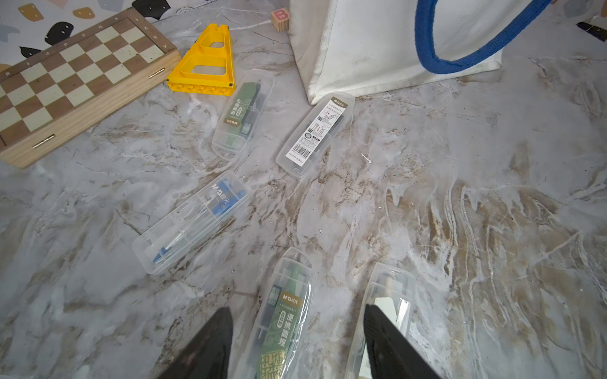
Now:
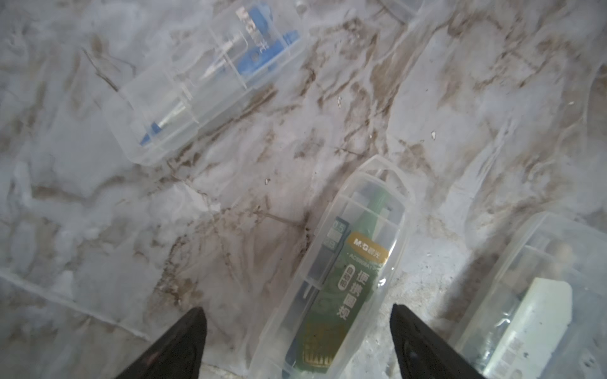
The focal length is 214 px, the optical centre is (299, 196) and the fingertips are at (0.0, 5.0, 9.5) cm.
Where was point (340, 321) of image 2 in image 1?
[281, 348]
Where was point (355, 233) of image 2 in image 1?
[283, 292]
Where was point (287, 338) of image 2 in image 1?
[252, 373]
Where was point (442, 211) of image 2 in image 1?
[332, 271]
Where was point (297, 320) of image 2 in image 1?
[256, 357]
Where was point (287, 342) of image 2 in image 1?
[252, 375]
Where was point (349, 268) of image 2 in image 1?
[282, 313]
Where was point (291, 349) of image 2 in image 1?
[255, 378]
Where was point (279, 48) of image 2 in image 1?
[235, 200]
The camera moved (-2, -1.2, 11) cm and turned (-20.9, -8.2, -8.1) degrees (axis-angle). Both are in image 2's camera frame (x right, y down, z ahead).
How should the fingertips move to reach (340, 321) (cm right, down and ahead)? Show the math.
In image 1: (281, 348)
Lens distortion: small, but non-square pixels can throw off triangulation
Estimated depth ≈ 11.0 cm
Right of the camera ≈ 2.1 cm
Down from the camera ≈ 6.0 cm
Offset = (right, down, depth) − fingertips = (2.1, 6.0, 11.0) − (0.0, 5.0, 9.5) = (2.1, 1.0, 1.5) cm
Would the fingertips close on that exact spot? maybe
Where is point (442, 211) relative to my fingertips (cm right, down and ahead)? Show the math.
In image 1: (332, 271)
Lens distortion: small
Corrected for the turn = (332, 271) rotated by (20.9, 8.2, 8.1) degrees = (356, 197)
Shift in x = 356 − 442 = -86 px
Pixels from centre = 356 − 299 = 57 px
Depth = (focal length × move right − pixels from centre × move ahead) / shift = (214 × (-2) − 57 × 11) / (-86) = (-428 − 627) / (-86) = -1055 / (-86) = 12.3 cm
Right of the camera = (x − centre x) × depth / focal length = (442 − 299) × 12.3 / 214 = 8.2 cm
Down from the camera = (y − centre y) × depth / focal length = (211 − 196) × 12.3 / 214 = 0.9 cm
Offset = (right, down, depth) − fingertips = (8.2, 0.9, 12.3) − (0.0, 5.0, 9.5) = (8.2, -4.1, 2.8) cm
Would the fingertips close on that exact spot? no
